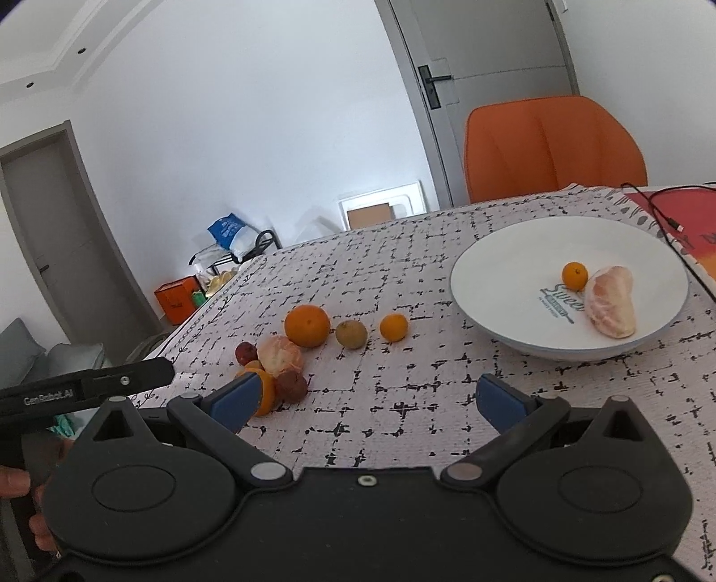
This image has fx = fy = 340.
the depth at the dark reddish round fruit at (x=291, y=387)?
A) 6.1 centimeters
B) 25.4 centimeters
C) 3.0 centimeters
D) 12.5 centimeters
B) 25.4 centimeters
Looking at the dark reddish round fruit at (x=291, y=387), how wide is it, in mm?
27 millimeters.
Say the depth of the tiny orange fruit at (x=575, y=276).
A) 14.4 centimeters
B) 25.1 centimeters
B) 25.1 centimeters
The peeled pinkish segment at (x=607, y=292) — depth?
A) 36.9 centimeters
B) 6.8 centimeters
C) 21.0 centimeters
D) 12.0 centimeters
C) 21.0 centimeters
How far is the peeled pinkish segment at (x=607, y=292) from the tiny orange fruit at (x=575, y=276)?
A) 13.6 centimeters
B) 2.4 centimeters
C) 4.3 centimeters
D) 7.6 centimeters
C) 4.3 centimeters
